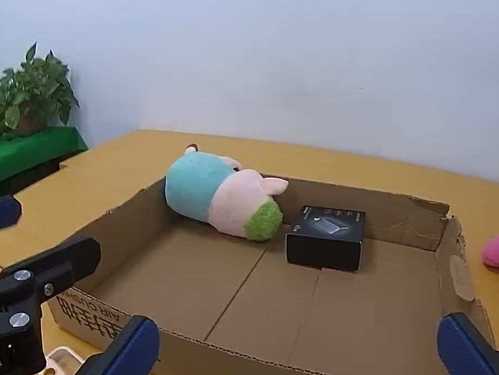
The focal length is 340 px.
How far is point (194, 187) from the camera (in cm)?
45.6
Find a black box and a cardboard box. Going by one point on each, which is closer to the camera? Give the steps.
Black box: at (324, 236), depth ~ 43.1 cm
Cardboard box: at (269, 335), depth ~ 33.5 cm
Depths: 33.5 < 43.1
Closer to the camera: cardboard box
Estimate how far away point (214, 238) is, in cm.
48.7
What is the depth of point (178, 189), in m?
0.461
